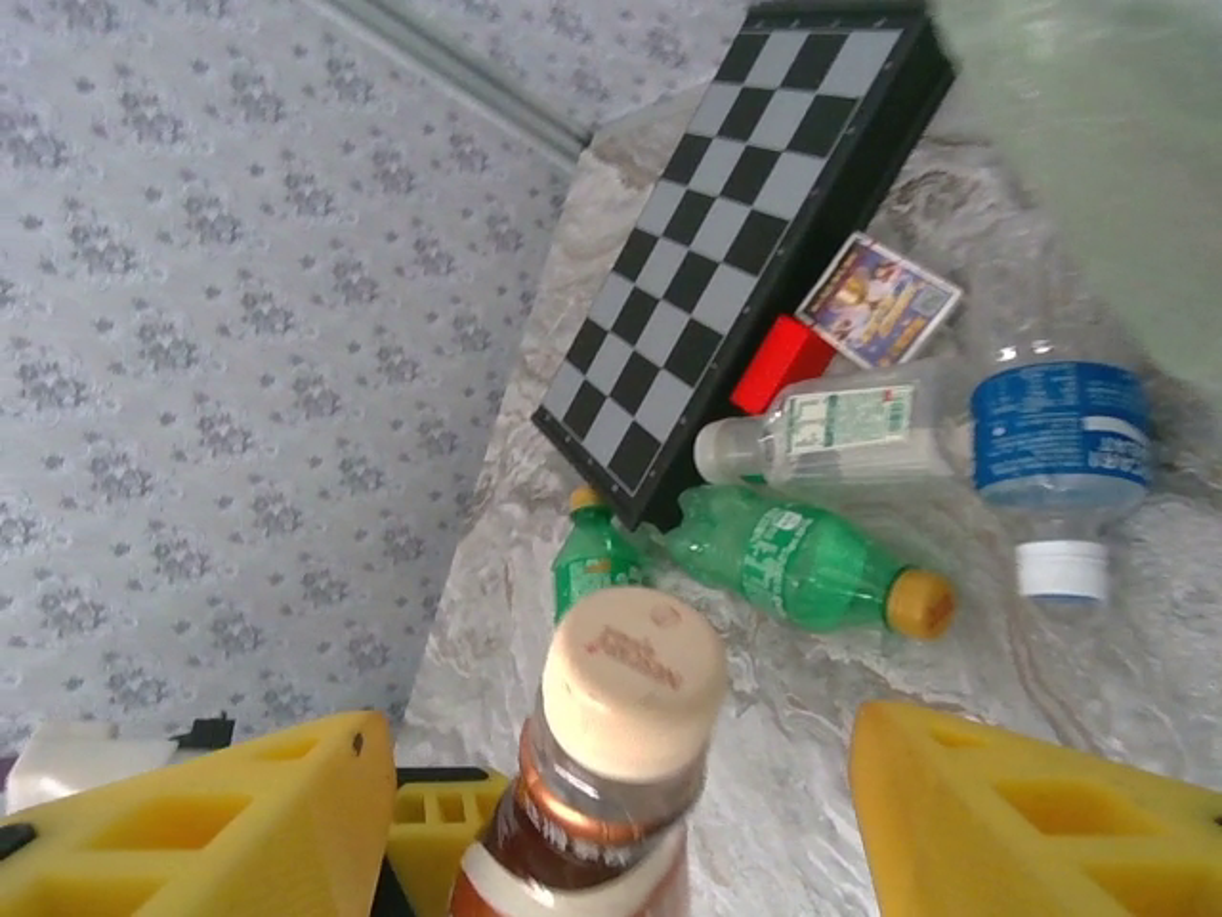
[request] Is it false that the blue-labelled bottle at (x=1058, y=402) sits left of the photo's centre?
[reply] Yes.
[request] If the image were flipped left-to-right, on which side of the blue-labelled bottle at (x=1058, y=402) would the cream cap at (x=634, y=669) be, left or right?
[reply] Right.
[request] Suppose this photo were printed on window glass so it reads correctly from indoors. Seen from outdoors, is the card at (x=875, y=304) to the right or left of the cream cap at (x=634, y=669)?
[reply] Left.
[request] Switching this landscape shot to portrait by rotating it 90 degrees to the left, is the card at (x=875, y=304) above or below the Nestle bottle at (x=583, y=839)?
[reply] Above.
